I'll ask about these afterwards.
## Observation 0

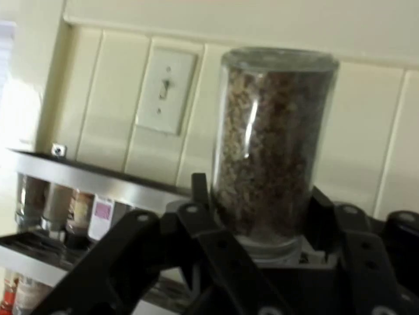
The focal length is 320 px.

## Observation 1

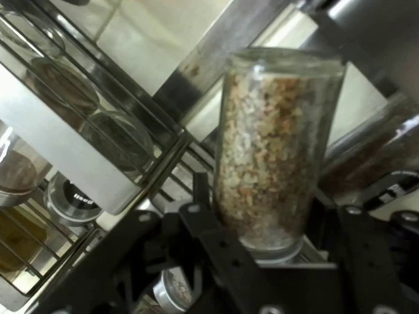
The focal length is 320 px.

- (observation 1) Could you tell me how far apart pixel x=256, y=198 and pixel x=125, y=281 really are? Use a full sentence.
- From pixel x=256, y=198 to pixel x=125, y=281 it is 2.3 inches.
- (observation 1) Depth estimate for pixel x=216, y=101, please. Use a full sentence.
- The picture puts pixel x=216, y=101 at a depth of 8.3 inches.
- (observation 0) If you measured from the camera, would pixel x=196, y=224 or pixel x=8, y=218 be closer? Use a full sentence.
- Between pixel x=196, y=224 and pixel x=8, y=218, the one more in the foreground is pixel x=196, y=224.
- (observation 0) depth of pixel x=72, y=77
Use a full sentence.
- Pixel x=72, y=77 sits 19.6 inches from the camera.
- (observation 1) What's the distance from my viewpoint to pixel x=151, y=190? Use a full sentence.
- Along the camera's viewing axis, pixel x=151, y=190 is 6.1 inches out.
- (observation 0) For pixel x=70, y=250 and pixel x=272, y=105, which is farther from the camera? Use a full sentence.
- Given pixel x=70, y=250 and pixel x=272, y=105, the farther one from the lens is pixel x=70, y=250.
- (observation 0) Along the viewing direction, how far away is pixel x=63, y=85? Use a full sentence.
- The distance from the camera to pixel x=63, y=85 is 19.7 inches.
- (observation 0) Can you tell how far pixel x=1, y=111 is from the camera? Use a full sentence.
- In camera coordinates, pixel x=1, y=111 has a depth of 20.0 inches.
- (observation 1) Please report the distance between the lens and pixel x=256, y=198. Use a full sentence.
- The camera's distance to pixel x=256, y=198 comes out to 5.1 inches.
